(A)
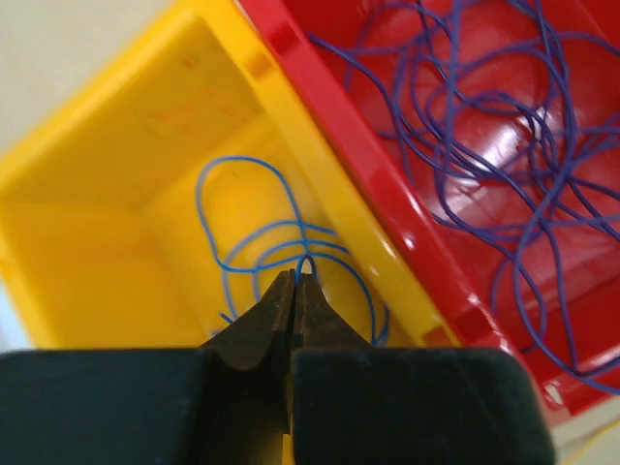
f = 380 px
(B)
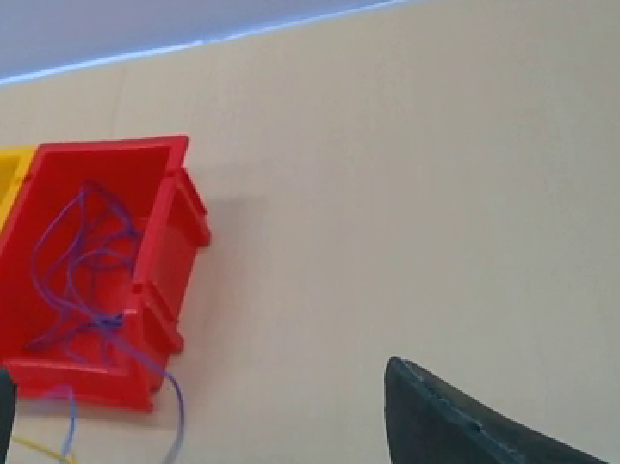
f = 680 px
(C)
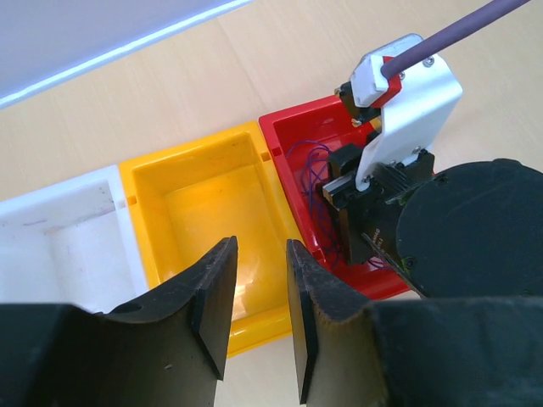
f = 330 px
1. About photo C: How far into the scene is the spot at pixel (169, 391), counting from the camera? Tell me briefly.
Roughly 6.2 centimeters from the viewpoint.
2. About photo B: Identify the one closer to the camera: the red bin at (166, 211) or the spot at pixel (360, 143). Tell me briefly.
Closer: the red bin at (166, 211)
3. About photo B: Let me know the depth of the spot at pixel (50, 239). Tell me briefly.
Its depth is about 47.8 centimeters.
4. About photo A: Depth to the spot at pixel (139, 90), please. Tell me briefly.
About 12.2 centimeters from the camera.
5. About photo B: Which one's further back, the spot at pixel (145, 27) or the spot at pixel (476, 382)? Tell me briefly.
Farther: the spot at pixel (145, 27)
